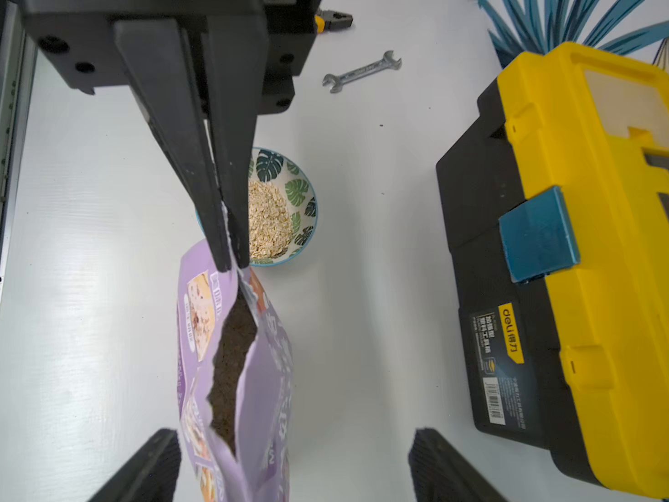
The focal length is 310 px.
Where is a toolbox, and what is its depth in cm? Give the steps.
Location: (592, 225)
Edges: (565, 44), (633, 493)
Apparent span = √((633 − 565)² + (493 − 44)²) = 454 px
Physical span ≈ 33.5 cm
Depth = focal length × physical span ÷ apparent span = 310 × 33.5 ÷ 454 = 22.9 cm
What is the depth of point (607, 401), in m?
0.212
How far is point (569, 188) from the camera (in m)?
0.254
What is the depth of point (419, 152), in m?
0.448
